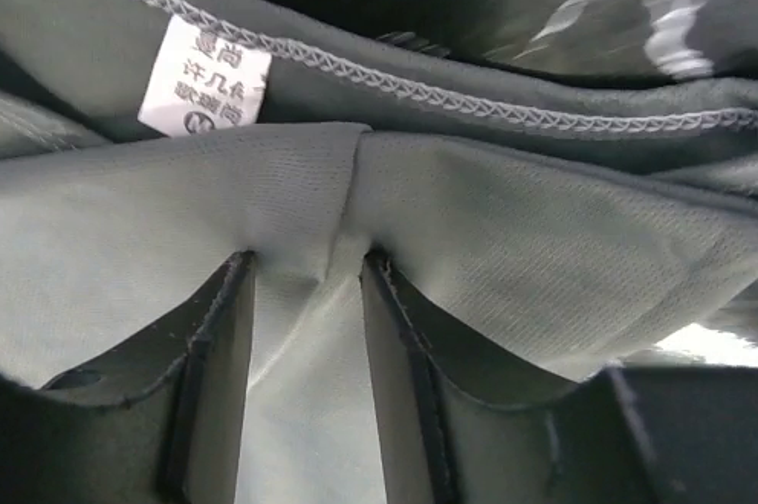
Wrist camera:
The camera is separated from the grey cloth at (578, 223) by 0.124 m.
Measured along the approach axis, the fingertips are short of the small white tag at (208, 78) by 0.014 m.
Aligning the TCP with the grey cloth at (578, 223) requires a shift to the right.
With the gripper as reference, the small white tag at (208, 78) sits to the left.
